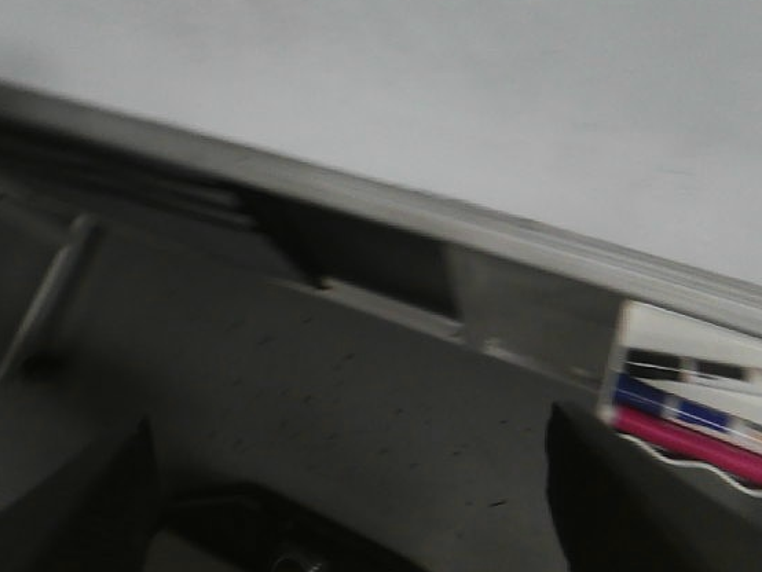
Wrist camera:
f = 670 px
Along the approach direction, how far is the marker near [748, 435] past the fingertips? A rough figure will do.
0.22 m.
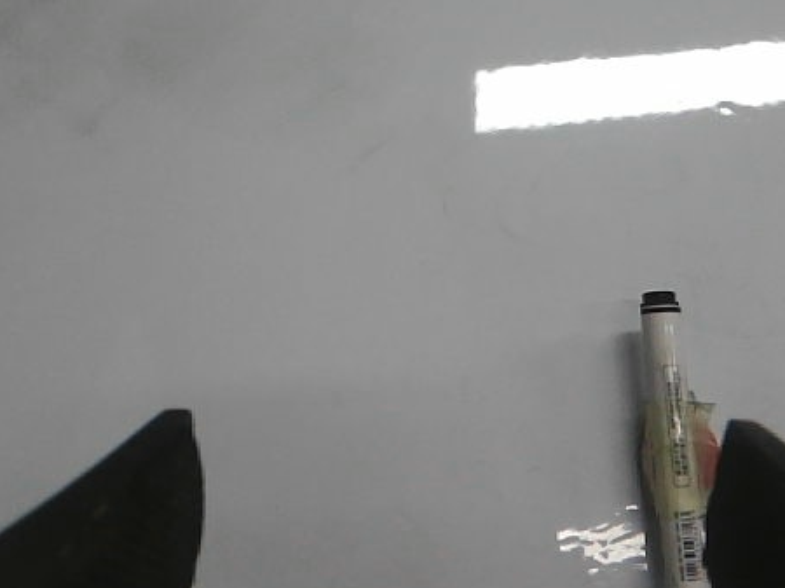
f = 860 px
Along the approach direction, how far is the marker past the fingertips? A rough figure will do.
0.18 m.
